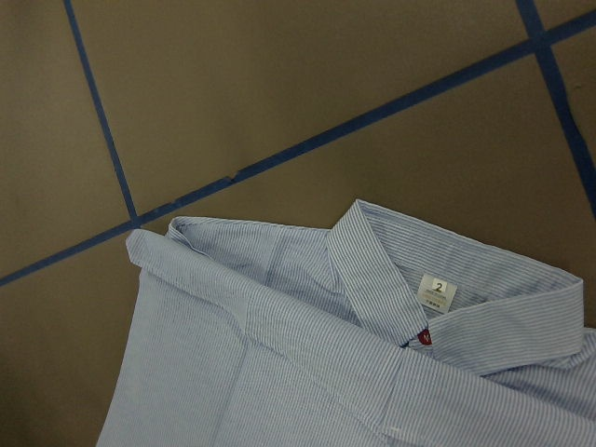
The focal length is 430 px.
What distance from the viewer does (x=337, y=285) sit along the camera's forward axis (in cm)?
35.2

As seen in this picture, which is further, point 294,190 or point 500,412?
point 294,190

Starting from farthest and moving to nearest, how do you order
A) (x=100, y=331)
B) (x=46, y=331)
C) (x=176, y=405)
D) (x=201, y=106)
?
(x=46, y=331)
(x=100, y=331)
(x=176, y=405)
(x=201, y=106)

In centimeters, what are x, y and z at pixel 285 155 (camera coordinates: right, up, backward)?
(-1.2, 5.7, -36.8)

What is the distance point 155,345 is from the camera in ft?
1.44

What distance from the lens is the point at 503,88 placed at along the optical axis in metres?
0.30

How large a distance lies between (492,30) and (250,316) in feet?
0.96

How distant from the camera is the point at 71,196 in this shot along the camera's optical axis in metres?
0.48

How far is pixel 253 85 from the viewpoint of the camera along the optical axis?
377mm

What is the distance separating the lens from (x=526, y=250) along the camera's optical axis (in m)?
0.30

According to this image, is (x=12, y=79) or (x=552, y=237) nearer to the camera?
(x=552, y=237)

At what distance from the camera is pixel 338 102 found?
13.75 inches

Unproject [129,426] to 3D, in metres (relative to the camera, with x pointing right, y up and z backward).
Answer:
(-0.181, -0.218, -0.459)

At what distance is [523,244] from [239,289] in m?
0.23

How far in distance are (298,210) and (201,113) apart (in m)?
0.13

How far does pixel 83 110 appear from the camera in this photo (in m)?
0.47

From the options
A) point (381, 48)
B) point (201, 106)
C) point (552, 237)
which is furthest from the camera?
point (201, 106)

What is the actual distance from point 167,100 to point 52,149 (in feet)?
0.57

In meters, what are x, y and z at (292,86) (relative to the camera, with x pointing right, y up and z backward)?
(-0.005, 0.115, -0.363)

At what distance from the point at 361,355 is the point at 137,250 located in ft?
0.76

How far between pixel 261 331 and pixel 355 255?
0.11m

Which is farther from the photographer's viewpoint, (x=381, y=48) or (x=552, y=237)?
(x=381, y=48)

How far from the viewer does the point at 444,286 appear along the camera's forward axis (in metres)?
0.32
